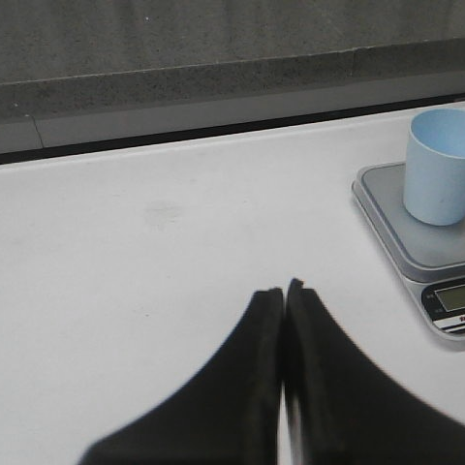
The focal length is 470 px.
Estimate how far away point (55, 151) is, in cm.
56.6
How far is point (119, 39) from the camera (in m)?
0.581
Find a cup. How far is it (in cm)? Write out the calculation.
Location: (455, 144)
Opposite edges: (444, 225), (460, 110)
Span in the image = sqrt((460 - 444)^2 + (225 - 110)^2) = 116 px
Actual span ≈ 10.1 cm
Depth = focal length * actual span / span in the image = 470 * 10.1 / 116 = 40.9 cm
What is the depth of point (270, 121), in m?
0.624
